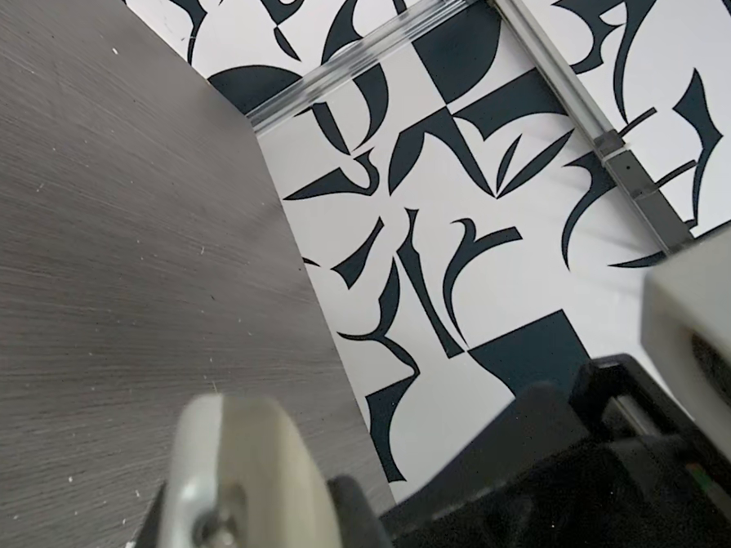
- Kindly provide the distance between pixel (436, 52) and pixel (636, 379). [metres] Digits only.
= 0.814
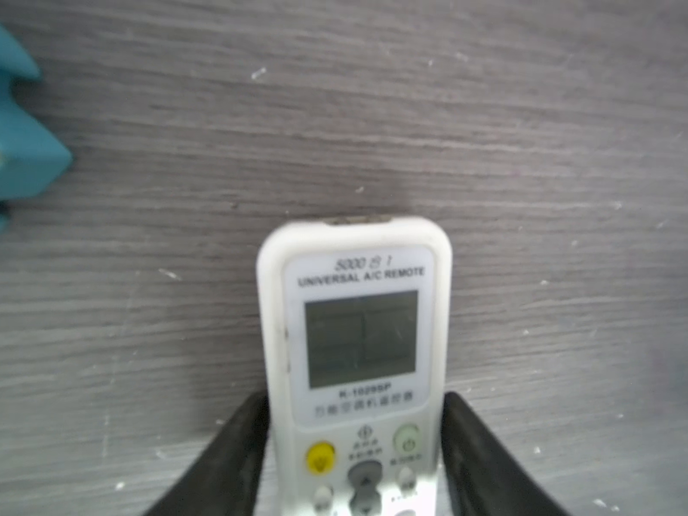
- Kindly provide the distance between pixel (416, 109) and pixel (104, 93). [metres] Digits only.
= 0.081
